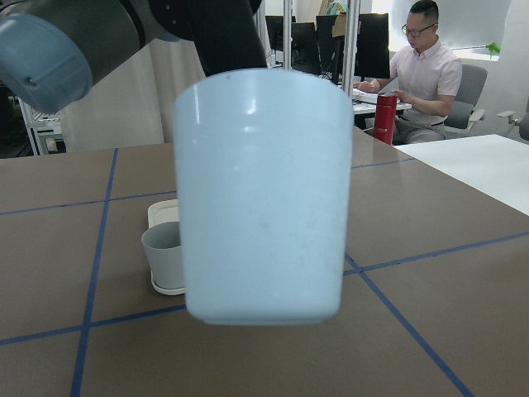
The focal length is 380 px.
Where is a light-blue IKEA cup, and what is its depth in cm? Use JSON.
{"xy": [263, 138], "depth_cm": 13.4}
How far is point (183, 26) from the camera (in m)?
0.248
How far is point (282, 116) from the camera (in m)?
0.135
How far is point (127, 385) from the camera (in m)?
0.420
